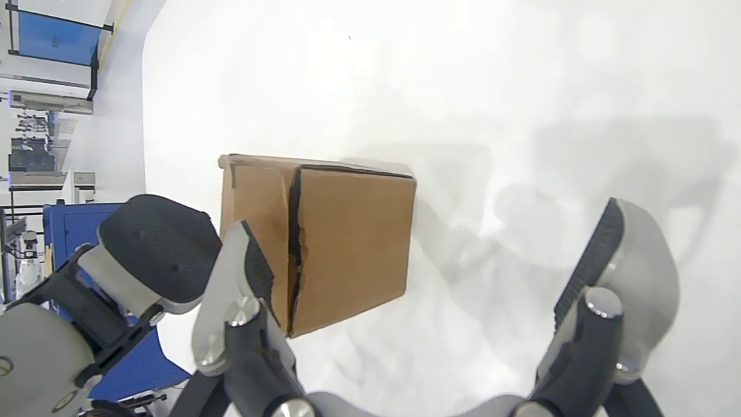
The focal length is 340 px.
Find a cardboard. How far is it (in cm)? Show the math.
Location: (330, 229)
Edge pixels: (306, 332), (318, 162)
Apparent size = sqrt((318 - 306)**2 + (332 - 162)**2) = 170 px
Real size ~ 7.4 cm
Depth = focal length * real size / apparent size = 340 * 7.4 / 170 = 14.8 cm
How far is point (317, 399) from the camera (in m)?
0.06
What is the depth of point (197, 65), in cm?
43.9
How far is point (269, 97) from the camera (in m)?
0.32
